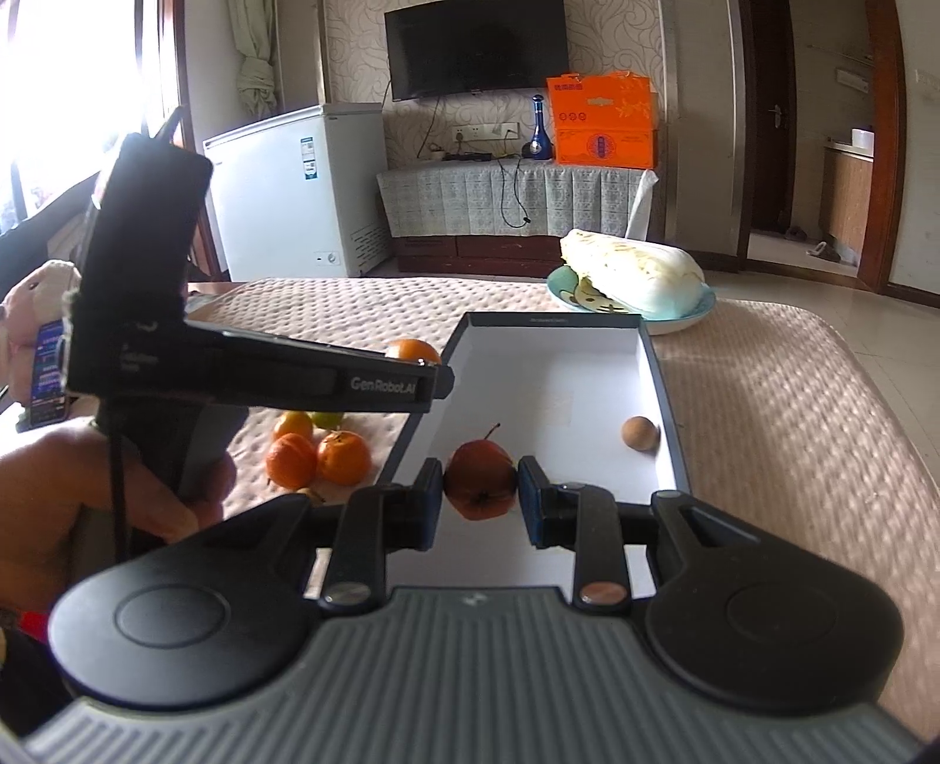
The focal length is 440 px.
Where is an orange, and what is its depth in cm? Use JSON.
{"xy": [344, 455], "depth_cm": 27.8}
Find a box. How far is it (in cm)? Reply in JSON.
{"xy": [605, 117], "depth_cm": 141.6}
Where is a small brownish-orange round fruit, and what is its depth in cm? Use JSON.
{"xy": [298, 422], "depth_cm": 31.4}
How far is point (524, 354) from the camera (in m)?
0.415
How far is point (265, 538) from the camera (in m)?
0.065
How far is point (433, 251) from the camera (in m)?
1.952
